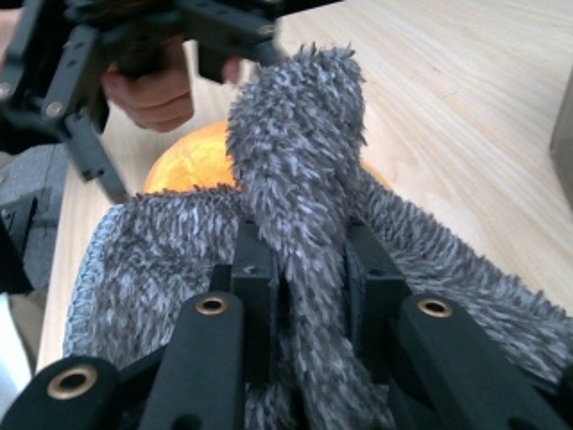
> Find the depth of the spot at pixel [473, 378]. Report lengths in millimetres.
roughly 54 millimetres
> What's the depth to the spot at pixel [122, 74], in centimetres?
roughly 21 centimetres
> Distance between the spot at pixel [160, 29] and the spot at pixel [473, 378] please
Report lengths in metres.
roughly 0.20 metres
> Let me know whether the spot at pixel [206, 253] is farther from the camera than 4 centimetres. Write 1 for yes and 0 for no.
1
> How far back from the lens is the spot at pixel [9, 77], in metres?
roughly 0.15 metres
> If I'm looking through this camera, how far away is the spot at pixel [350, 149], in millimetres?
roughly 94 millimetres
